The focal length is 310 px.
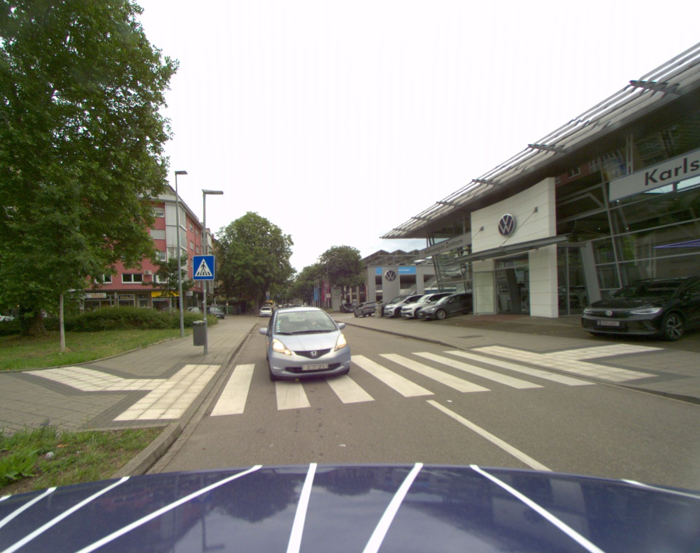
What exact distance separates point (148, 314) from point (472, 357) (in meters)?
19.9

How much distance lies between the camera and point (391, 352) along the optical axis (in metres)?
10.1

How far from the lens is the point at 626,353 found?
337 inches

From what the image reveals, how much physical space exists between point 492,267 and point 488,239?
62.9 inches

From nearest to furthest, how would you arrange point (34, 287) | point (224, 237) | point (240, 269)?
point (34, 287), point (240, 269), point (224, 237)

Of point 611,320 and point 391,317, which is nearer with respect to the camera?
point 611,320

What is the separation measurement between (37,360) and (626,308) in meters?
17.3

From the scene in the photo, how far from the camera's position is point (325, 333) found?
25.1 ft

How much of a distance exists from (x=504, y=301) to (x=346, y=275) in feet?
98.7

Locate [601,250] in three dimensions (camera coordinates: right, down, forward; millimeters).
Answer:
(11817, -1105, 16672)

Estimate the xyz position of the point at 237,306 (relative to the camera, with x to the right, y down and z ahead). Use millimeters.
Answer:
(-19224, 5018, 50663)

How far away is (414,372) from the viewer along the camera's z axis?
285 inches

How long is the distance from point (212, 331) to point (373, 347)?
43.1 ft

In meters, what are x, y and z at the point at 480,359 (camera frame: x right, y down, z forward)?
(3.50, 2.30, 8.85)

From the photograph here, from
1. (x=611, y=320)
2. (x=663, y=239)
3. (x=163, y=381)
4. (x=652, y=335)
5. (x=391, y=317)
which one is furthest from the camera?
(x=663, y=239)

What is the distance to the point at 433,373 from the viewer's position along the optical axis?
7157 millimetres

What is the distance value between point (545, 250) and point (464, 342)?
271 inches

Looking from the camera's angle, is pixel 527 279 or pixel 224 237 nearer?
pixel 527 279

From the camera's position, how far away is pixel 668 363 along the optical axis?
7.36m

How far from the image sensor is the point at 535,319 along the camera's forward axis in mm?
15626

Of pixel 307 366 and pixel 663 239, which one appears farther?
pixel 663 239

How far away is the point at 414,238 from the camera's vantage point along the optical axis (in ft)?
99.2

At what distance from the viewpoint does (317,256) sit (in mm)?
52825
